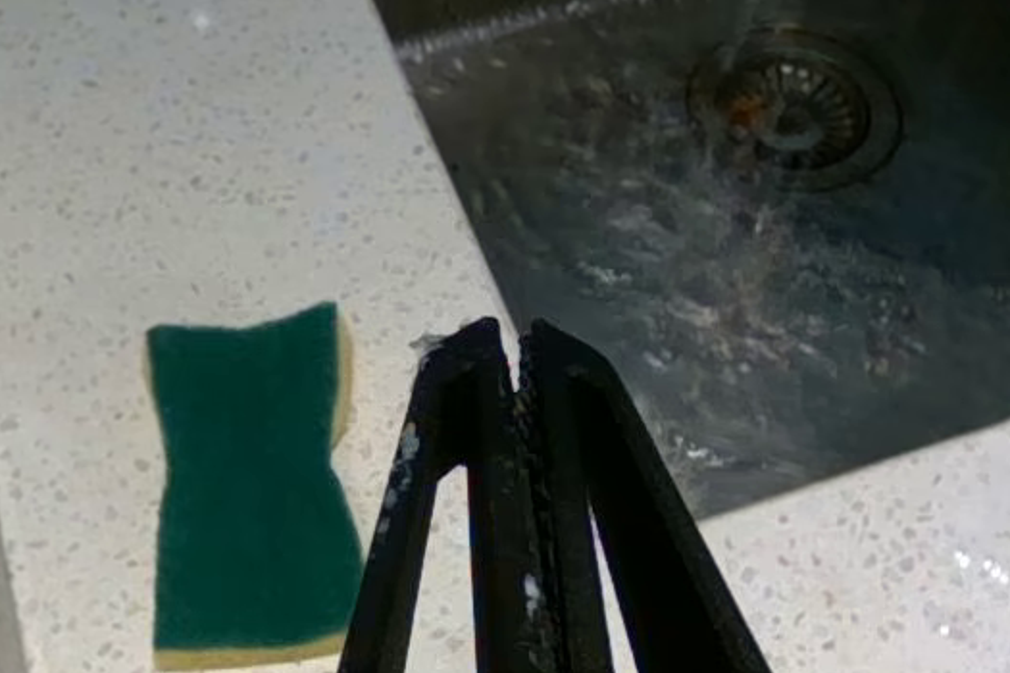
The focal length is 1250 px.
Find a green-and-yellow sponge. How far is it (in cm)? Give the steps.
Position in the image: (249, 487)
Endpoints: (162, 489), (342, 485)
Span in pixels = √((342 - 162)² + (489 - 485)²) = 180 px
True span ≈ 4.9 cm
Distance from the camera = focal length × true span / span in pixels = 1250 × 4.9 / 180 = 34.0 cm
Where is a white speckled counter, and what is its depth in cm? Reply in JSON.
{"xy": [139, 102], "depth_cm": 41.0}
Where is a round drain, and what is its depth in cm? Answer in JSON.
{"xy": [793, 108], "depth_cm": 70.2}
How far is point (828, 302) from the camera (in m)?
0.641
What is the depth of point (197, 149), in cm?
40.0
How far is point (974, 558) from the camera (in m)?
0.336
